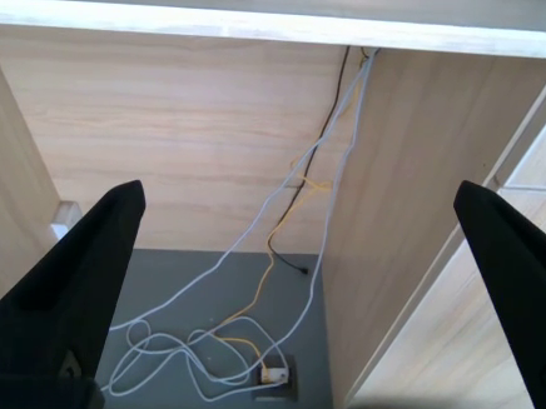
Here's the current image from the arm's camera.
The spot at (289, 190) appears at a camera distance of 116 cm.
The spot at (54, 174) is farther from the camera than the spot at (277, 6) by 88 cm.
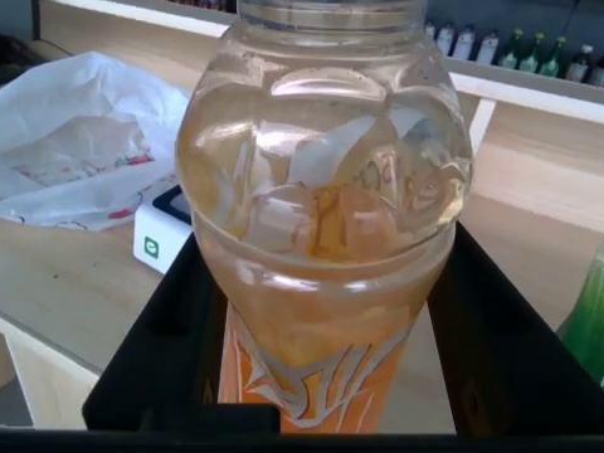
The spot at (428, 398) appears at a camera distance of 31 cm.
The spot at (120, 176) is farther from the camera than the spot at (405, 405) by 12 cm.
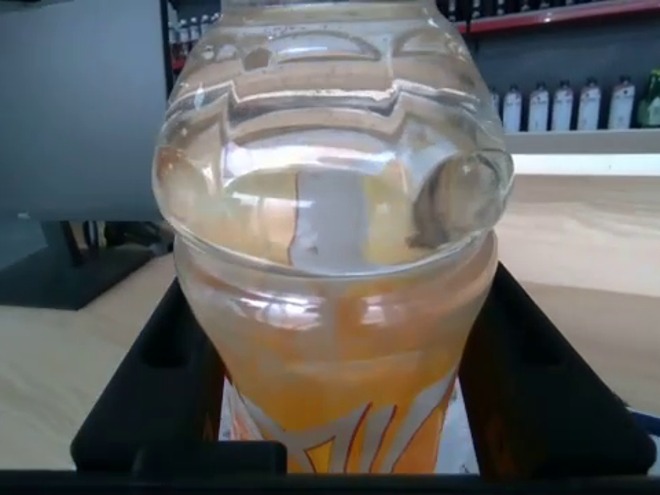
The spot at (114, 213) appears at a camera distance of 59 cm.
The spot at (81, 227) is farther from the camera than the spot at (162, 277) by 10 cm.
